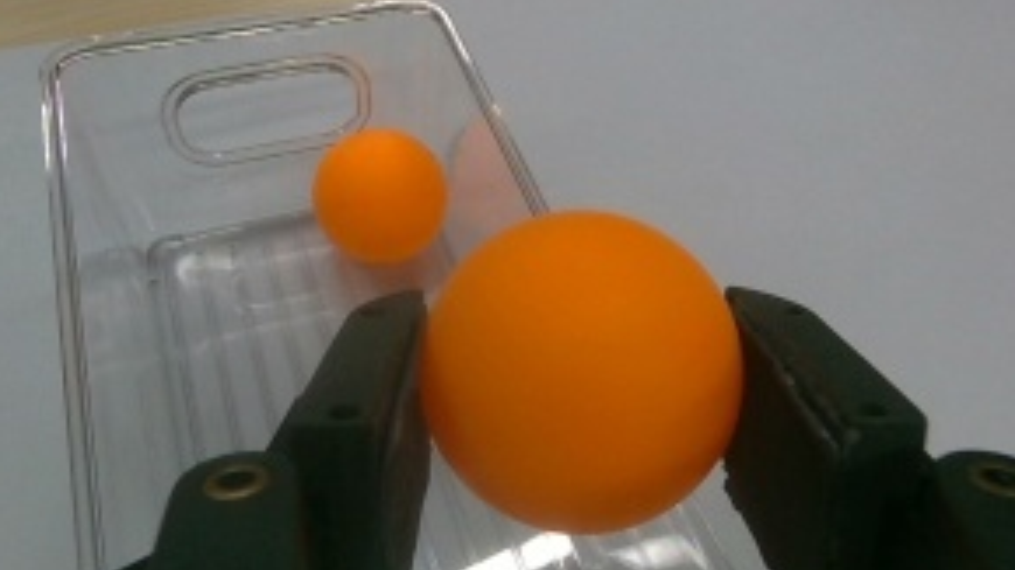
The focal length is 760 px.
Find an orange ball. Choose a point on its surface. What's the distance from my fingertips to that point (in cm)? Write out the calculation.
Where the fingertips would meet: pixel (566, 355), depth ≈ 11.4 cm
Orange ball: pixel (379, 194), depth ≈ 21.6 cm
Forward = object depth - fingertip depth = 21.6 - 11.4 = 10.2 cm
Right of the fingertips ≈ -4.4 cm
Down from the fingertips ≈ -3.9 cm
Total distance = sqrt(forward^2 + right^2 + down^2) = sqrt(10.2^2 + (-4.4)^2 + (-3.9)^2) = 11.8 cm
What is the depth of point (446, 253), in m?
0.251
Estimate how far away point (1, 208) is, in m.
0.243
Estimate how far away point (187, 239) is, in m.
0.241
